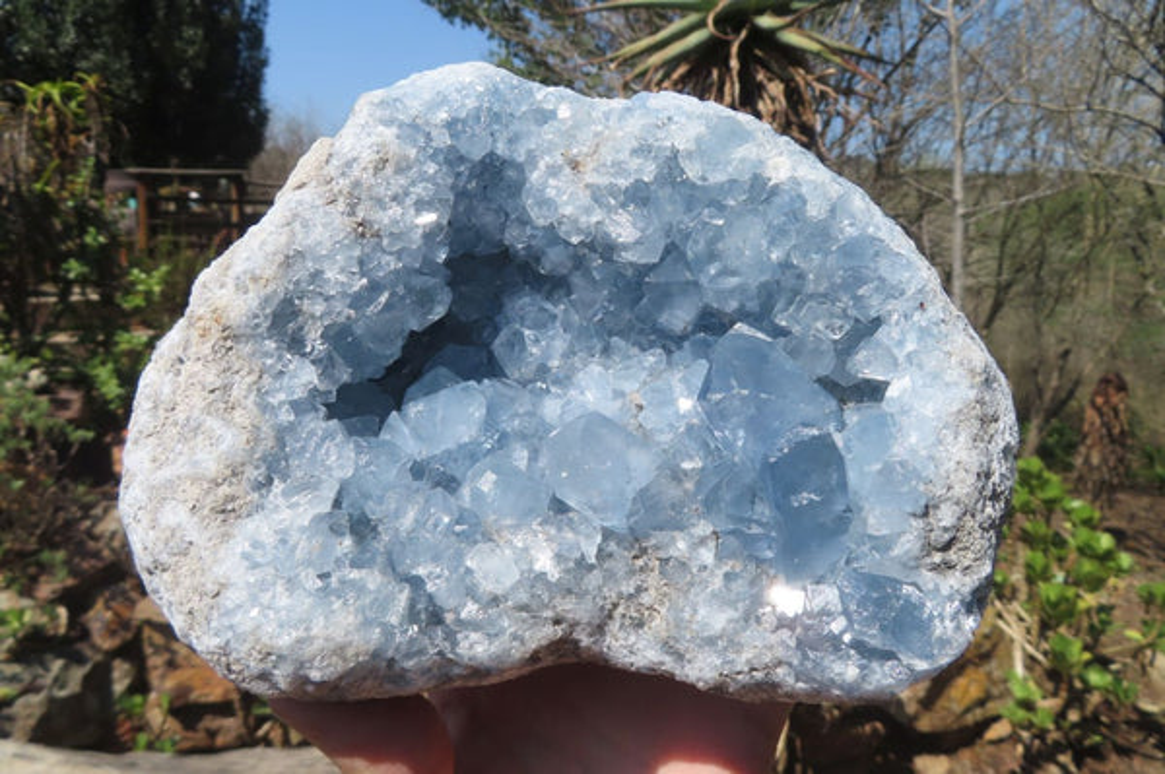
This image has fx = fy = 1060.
the geode specimen at (565, 414) longest visible dimension:
0.16 metres
camera depth of the geode specimen at (565, 414):
0.21 metres
